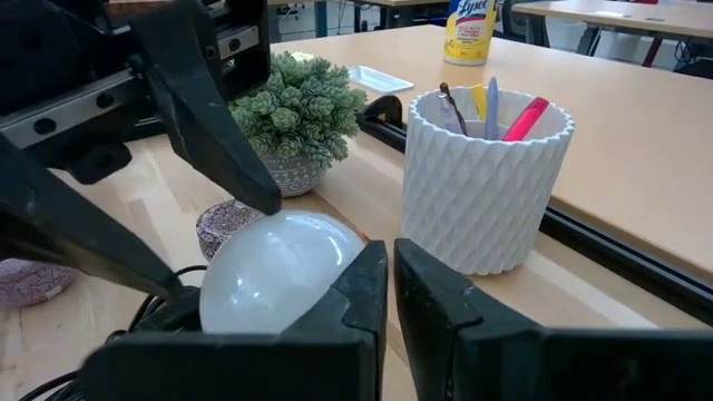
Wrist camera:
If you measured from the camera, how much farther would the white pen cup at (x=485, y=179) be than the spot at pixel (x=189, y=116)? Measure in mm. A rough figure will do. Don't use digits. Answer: one hundred three millimetres
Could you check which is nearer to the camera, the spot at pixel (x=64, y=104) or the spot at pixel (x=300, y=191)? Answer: the spot at pixel (x=64, y=104)
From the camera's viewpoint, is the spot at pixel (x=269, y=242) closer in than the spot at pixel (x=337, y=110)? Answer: yep
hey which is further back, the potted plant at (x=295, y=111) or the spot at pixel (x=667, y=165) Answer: the spot at pixel (x=667, y=165)
